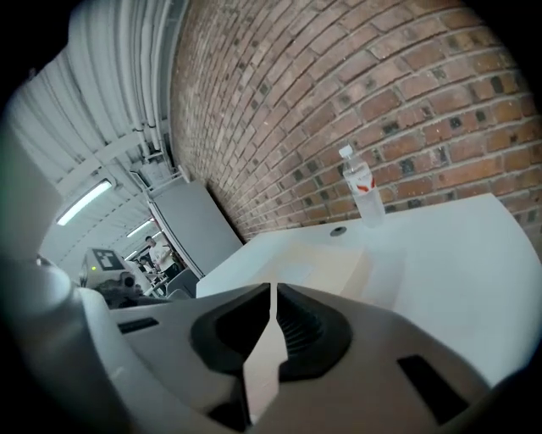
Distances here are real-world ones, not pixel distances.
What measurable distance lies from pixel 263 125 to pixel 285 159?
17.7 cm

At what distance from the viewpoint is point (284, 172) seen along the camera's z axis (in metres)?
0.54

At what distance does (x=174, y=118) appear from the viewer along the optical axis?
3.372 feet

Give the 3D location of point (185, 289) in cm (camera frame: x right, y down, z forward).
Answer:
(-82.9, 65.0, 98.4)

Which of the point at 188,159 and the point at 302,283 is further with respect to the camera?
the point at 188,159

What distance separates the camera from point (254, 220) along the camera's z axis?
99.8cm

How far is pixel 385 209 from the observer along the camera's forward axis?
0.33 meters

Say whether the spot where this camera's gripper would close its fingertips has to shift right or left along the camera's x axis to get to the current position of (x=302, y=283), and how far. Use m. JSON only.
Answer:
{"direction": "right", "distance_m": 0.061}

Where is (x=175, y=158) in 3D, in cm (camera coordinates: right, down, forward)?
(-179.5, -112.9, 187.5)

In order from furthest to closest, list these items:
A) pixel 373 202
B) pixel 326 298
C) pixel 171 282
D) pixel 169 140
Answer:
pixel 169 140, pixel 171 282, pixel 373 202, pixel 326 298

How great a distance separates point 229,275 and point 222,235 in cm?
70.4

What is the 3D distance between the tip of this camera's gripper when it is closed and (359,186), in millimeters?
313

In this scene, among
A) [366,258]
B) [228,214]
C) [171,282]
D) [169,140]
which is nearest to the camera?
[366,258]

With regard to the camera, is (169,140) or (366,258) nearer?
(366,258)

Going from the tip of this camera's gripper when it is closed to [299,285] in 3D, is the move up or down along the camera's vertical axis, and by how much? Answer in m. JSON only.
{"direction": "down", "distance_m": 0.068}

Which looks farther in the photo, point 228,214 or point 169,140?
point 169,140

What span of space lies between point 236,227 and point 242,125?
1046 millimetres

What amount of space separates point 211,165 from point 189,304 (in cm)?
118.5

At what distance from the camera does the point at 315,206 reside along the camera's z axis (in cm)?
53.4

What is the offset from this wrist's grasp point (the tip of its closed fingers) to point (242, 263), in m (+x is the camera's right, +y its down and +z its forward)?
(-0.164, 0.180, 0.565)

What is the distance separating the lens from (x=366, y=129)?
26.0 centimetres

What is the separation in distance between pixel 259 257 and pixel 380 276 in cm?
51.2

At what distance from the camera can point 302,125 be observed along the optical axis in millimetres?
371

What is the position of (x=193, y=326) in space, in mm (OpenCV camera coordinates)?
(-36, 48, 42)

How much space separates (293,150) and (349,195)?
266 mm

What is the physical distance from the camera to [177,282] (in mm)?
960

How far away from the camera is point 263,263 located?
1.764 feet
